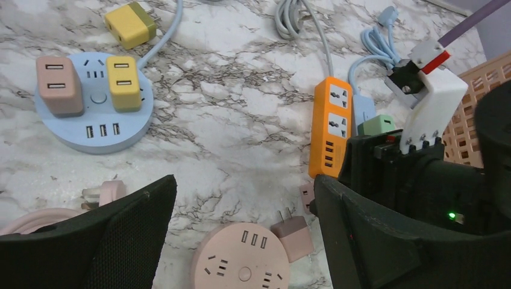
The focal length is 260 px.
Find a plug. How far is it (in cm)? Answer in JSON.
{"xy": [59, 84], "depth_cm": 22.1}
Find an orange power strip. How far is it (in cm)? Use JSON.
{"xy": [331, 133], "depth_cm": 37.3}
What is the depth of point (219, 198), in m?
0.320
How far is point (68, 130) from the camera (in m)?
0.252
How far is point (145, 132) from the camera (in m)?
0.300
